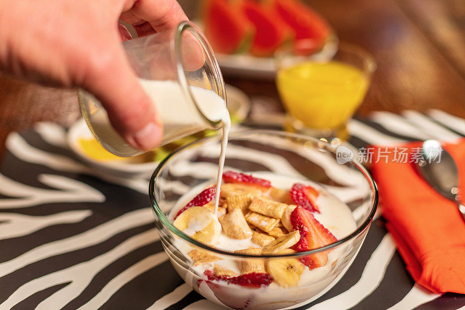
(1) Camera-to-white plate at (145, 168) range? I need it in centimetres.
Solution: 52.8 cm
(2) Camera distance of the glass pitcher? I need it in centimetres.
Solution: 38.1 cm
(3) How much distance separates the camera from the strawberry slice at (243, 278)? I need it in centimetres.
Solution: 39.8 cm
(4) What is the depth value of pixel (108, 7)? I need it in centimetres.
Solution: 37.6 cm
